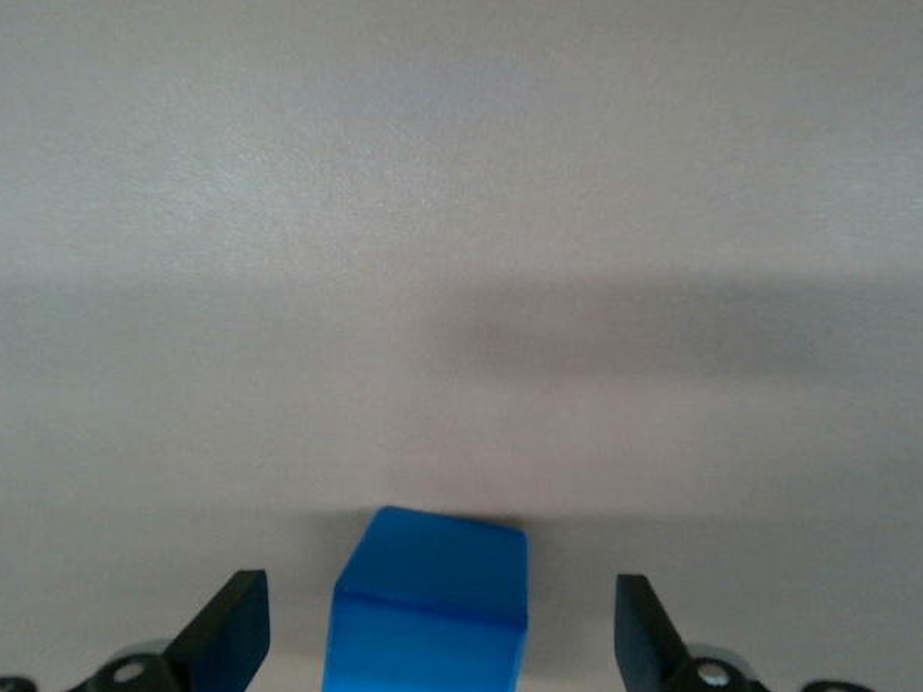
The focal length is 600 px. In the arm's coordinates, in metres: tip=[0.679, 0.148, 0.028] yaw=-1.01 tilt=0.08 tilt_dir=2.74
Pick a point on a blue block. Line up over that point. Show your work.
Blue block: at (430, 594)
Going straight down, the gripper lands at: (448, 589)
Error right in the image: about -0.003 m
Error up in the image: about 0.007 m
Image right, in the arm's axes = (cos(yaw), sin(yaw)) = (cos(-1.01), sin(-1.01)) = (0.532, -0.847)
Image up, in the arm's axes = (-sin(yaw), cos(yaw)) = (0.847, 0.532)
Move = error right * image right + error up * image up = -0.003 * (0.532, -0.847) + 0.007 * (0.847, 0.532) = (0.004, 0.006) m
Target = tip + move = (0.679, 0.148) + (0.004, 0.006) = (0.683, 0.154) m
Length of the move = sqrt(0.004^2 + 0.006^2) = 0.007 m
Lined up before the move (within 0.02 m)? 0.007 < 0.02, so yes
